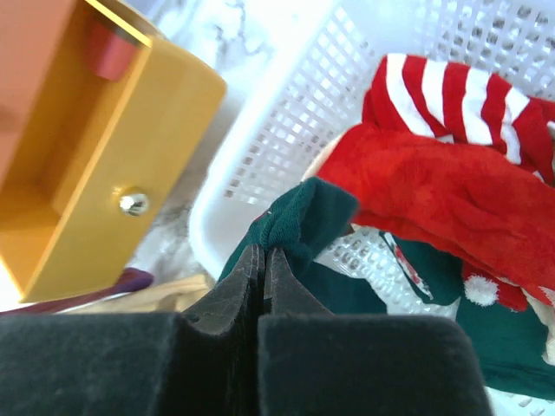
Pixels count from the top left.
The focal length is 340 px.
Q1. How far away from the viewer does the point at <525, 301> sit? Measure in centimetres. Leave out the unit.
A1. 21.0

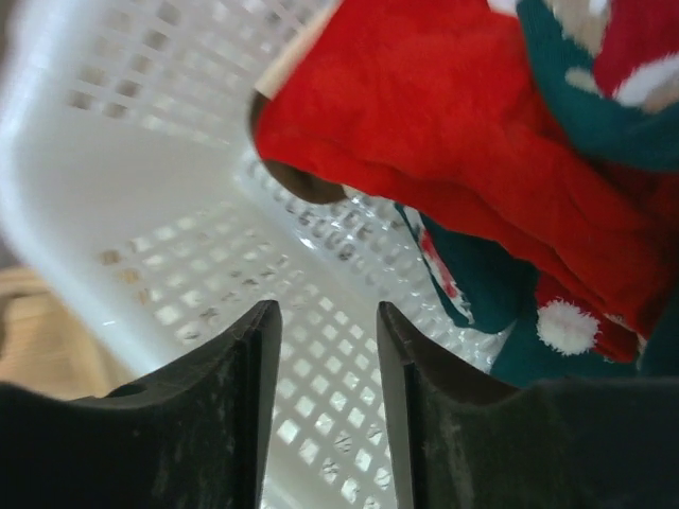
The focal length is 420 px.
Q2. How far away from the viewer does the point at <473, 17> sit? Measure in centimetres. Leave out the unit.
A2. 14.3

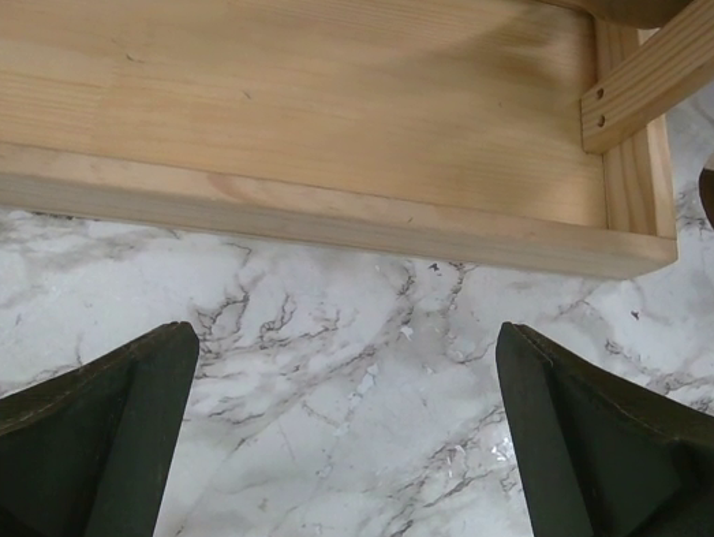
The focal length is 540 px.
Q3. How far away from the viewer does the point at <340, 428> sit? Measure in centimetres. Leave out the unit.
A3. 31.0

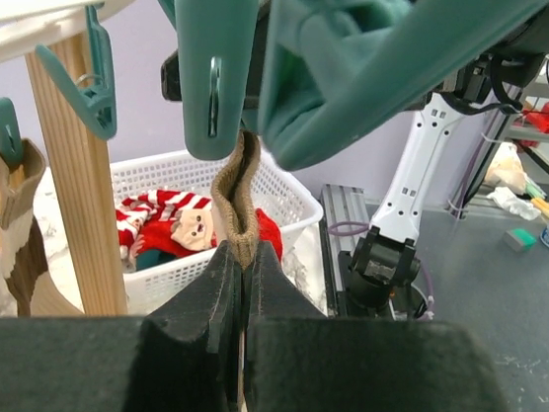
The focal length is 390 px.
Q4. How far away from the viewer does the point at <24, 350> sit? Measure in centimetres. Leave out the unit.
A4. 3.3

